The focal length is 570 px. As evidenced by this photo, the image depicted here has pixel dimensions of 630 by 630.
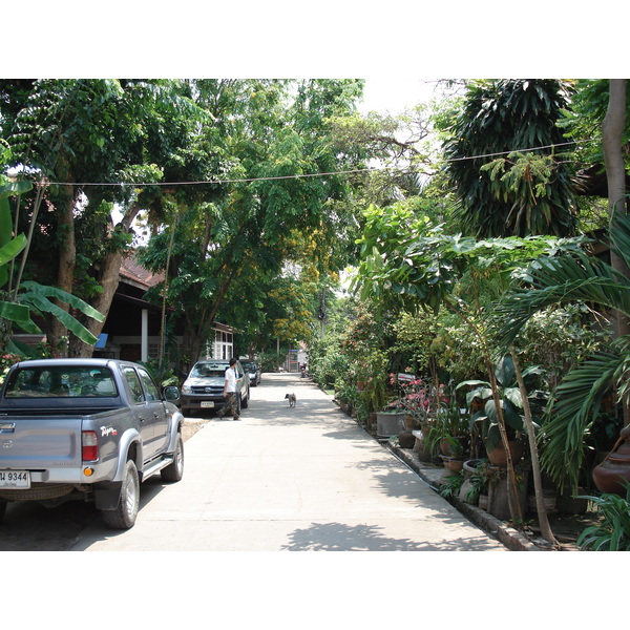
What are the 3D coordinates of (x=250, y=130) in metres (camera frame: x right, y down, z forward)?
(-2.47, -7.04, 21.64)

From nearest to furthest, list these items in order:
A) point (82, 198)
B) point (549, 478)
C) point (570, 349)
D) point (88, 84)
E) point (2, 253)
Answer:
1. point (570, 349)
2. point (549, 478)
3. point (2, 253)
4. point (88, 84)
5. point (82, 198)

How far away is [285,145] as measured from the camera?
1823 cm

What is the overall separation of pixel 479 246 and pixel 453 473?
4.38 meters

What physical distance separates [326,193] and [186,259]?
6657 mm

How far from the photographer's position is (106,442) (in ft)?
18.2

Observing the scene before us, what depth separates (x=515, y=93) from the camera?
8.24 m

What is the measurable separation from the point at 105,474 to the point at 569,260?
4.70 meters

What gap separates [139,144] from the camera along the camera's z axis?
1366cm

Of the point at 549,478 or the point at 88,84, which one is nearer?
the point at 549,478

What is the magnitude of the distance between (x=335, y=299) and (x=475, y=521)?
45.9m

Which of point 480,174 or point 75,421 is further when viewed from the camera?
point 480,174

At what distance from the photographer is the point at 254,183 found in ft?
63.7

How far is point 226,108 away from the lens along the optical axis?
20.2 metres

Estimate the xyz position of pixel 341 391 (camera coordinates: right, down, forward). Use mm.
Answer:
(874, 2485, 18500)

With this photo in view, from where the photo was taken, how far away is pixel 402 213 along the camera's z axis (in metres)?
5.47

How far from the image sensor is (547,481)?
6.41 m

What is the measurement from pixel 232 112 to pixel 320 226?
533 centimetres

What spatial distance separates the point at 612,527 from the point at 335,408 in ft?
52.2

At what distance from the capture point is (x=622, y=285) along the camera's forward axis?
4.58 m

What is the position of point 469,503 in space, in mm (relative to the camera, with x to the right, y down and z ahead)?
(1880, 2287, 6879)

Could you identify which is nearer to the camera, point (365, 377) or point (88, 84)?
point (88, 84)

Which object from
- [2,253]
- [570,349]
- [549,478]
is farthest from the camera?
[2,253]
